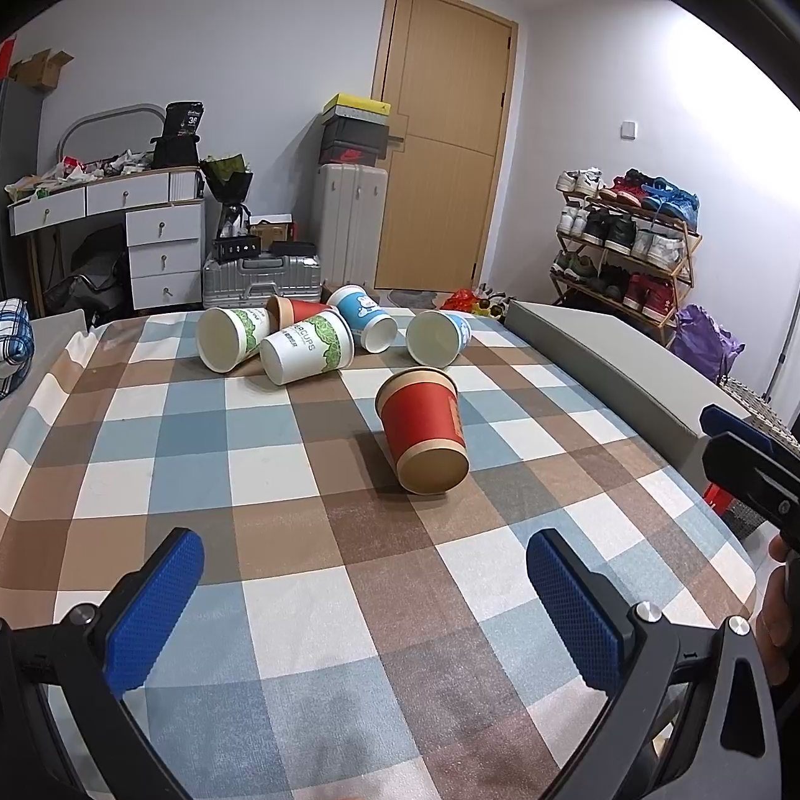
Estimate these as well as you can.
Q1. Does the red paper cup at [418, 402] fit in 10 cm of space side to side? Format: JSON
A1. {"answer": true}

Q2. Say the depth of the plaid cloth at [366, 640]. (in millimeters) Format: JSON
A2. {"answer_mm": 186}

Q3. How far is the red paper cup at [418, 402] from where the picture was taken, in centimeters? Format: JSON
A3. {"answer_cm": 28.7}

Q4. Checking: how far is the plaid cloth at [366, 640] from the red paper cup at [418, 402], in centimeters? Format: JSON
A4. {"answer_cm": 17.4}

